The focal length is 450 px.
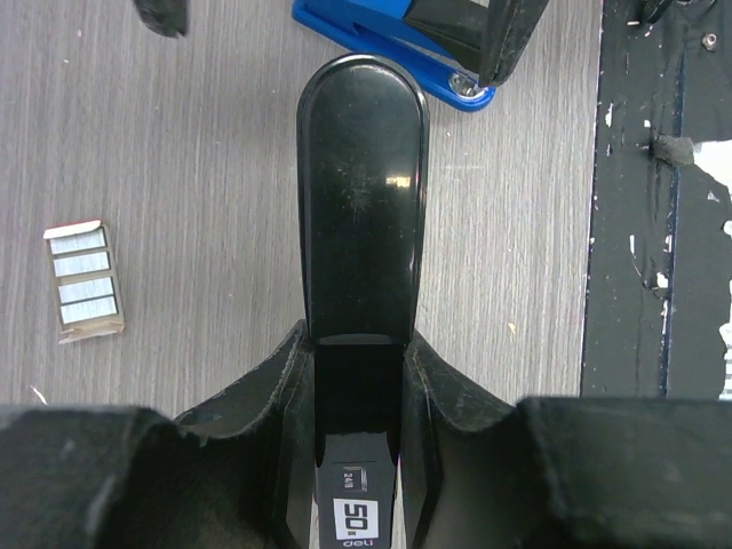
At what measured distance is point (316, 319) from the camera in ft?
0.352

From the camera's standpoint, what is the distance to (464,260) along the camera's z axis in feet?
1.041

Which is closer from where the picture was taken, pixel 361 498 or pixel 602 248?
pixel 361 498

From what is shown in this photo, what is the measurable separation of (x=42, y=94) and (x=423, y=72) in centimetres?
26.5

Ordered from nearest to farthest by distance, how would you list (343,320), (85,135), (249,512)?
(249,512), (343,320), (85,135)

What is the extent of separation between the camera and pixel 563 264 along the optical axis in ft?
1.050

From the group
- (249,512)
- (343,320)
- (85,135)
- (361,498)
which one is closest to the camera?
(249,512)

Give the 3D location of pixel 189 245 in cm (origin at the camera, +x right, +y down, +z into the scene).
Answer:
(-12.3, -2.2, 31.0)

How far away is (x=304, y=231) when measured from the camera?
99 millimetres

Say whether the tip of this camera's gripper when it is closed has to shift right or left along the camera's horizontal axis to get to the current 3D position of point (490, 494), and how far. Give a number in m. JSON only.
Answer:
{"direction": "right", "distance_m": 0.017}

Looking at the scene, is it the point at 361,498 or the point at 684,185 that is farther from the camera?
the point at 684,185

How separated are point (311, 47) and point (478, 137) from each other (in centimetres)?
13.5

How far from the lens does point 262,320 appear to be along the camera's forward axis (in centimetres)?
31.1

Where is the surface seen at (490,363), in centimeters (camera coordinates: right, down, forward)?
(8.7, 6.1, 31.7)

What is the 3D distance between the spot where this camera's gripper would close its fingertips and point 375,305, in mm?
45

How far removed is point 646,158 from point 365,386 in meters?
0.312

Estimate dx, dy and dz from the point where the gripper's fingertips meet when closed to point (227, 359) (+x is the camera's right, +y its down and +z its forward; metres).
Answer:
(-0.093, 0.039, 0.160)

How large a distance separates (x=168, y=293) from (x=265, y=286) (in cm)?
6.7

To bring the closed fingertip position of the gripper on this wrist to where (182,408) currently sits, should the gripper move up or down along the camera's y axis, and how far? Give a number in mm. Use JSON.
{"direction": "down", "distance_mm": 73}

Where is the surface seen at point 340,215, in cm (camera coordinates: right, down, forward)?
(-0.6, -1.3, 9.7)

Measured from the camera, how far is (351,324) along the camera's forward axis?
0.355 ft

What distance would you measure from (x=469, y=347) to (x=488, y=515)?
0.900 ft

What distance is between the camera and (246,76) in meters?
0.314

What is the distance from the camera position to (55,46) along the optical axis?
309 mm

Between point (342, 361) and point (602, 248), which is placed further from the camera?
point (602, 248)

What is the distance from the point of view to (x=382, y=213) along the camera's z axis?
9.7 cm

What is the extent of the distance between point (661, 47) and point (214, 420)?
398 mm
